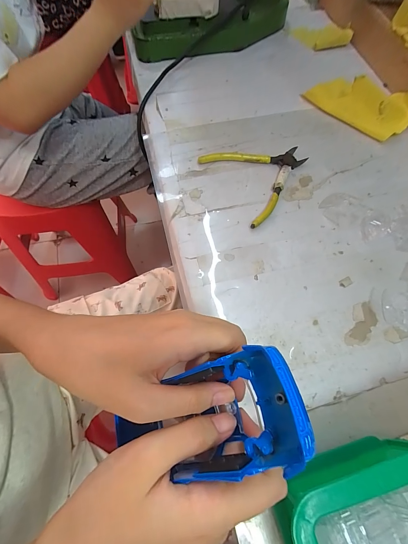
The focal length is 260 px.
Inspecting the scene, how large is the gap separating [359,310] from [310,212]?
0.14 meters

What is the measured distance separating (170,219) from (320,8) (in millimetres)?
686

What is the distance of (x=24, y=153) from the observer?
1.696 ft

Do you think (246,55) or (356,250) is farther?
(246,55)

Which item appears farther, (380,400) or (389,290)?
(389,290)

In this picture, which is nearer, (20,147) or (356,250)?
(356,250)

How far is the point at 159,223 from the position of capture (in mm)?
1227

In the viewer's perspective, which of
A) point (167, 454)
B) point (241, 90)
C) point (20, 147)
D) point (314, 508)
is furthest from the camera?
point (20, 147)

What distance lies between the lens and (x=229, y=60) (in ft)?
1.63

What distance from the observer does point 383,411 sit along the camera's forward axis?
259 millimetres

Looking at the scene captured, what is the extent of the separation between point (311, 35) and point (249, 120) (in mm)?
286

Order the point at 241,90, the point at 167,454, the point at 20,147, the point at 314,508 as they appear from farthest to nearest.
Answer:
the point at 20,147
the point at 241,90
the point at 314,508
the point at 167,454

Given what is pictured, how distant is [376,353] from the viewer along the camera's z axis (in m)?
0.28

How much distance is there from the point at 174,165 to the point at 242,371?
323 millimetres

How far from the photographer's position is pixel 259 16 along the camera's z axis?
51.4 centimetres

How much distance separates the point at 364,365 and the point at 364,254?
0.14 metres

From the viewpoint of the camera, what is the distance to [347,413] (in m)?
0.26

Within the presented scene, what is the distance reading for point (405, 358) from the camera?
28.1 cm

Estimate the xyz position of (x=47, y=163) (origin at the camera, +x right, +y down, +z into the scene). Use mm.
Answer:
(-321, -223, 538)

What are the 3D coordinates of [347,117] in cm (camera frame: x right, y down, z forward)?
(23.6, -25.4, 43.0)

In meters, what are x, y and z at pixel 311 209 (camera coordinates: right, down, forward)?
(0.147, -0.086, 0.360)

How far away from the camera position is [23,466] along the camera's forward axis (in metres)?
0.31

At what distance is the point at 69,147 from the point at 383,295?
0.61 meters
